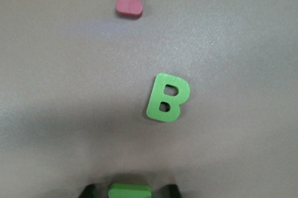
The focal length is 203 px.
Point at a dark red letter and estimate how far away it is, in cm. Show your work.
Location: (129, 4)
Edges: (115, 6), (142, 6)
Size in pixels = 142 − 115 = 27 px
Real size ≈ 1.7 cm
Distance from the camera = focal length × real size / size in pixels = 203 × 1.7 / 27 = 12.8 cm
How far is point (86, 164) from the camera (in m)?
0.147
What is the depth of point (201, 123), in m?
0.143
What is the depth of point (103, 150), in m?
0.145
